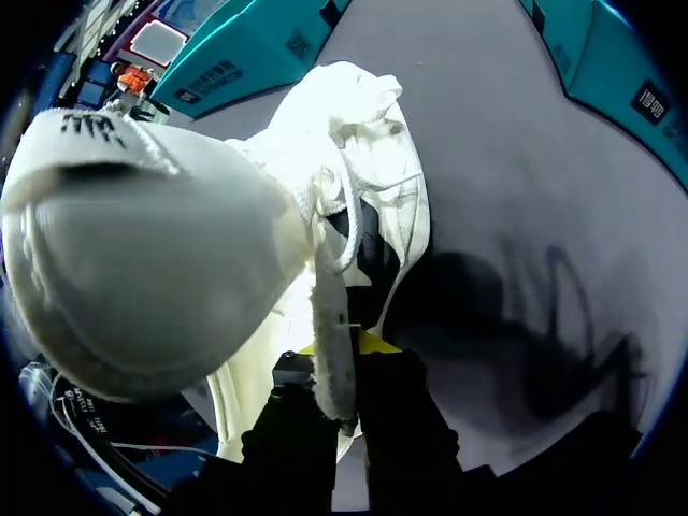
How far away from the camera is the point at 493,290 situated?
0.480ft

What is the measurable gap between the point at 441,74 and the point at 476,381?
291mm

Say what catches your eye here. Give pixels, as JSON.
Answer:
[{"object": "shoe", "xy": [216, 216]}]

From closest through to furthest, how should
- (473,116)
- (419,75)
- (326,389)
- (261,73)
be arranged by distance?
(326,389) < (473,116) < (419,75) < (261,73)

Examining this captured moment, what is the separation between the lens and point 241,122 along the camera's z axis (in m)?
0.294

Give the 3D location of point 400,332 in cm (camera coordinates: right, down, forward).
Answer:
(4.2, 7.0, 17.4)

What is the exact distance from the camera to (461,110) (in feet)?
0.540

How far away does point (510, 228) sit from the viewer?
0.145m

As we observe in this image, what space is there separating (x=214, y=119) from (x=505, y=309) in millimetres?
526

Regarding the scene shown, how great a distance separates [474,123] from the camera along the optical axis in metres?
0.159

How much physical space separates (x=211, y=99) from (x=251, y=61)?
0.167 metres

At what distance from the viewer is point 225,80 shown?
244mm

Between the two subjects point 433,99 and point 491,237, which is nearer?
point 491,237

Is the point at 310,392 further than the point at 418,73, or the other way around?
the point at 418,73

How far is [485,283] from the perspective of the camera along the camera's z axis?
5.90 inches

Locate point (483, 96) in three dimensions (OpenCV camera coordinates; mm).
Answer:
(129, -145, 155)

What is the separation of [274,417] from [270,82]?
36.6cm

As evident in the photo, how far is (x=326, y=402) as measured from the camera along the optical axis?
0.064 metres
